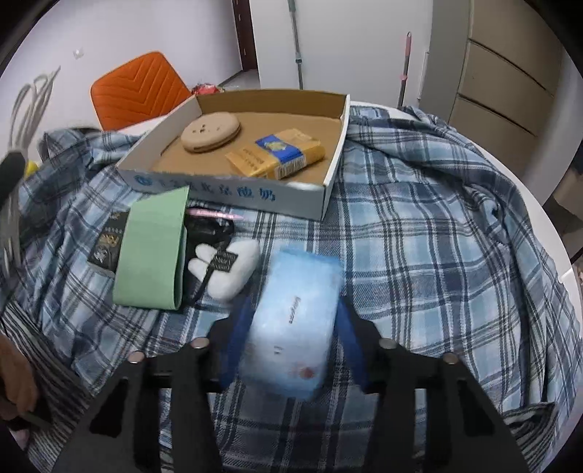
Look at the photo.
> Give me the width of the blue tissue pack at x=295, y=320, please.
42 millimetres
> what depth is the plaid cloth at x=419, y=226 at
167 millimetres
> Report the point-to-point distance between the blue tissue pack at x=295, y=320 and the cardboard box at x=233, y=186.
112 millimetres
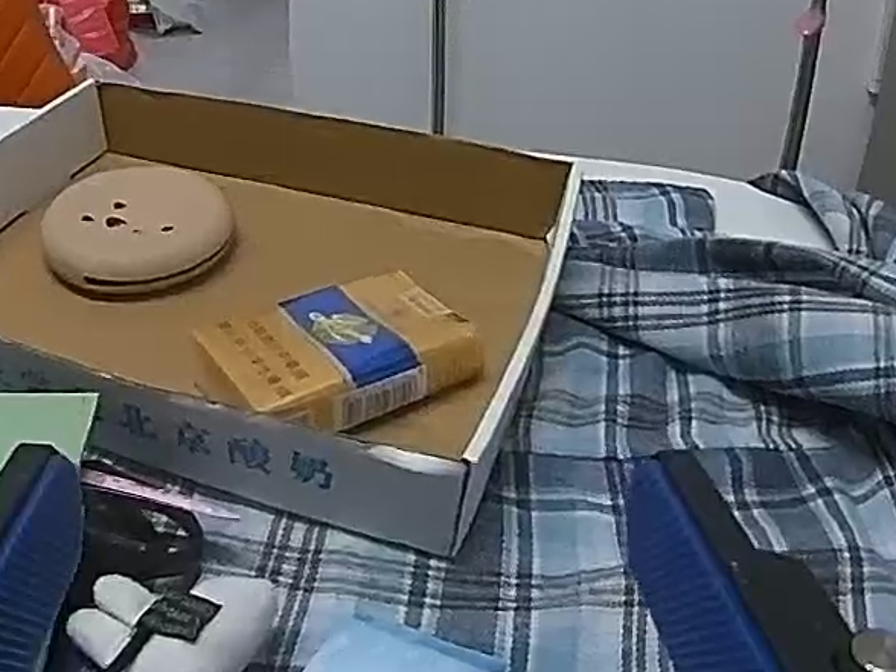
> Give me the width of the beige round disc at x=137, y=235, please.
81 millimetres
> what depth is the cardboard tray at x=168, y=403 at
261 millimetres
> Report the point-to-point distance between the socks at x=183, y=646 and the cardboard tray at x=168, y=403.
83 millimetres
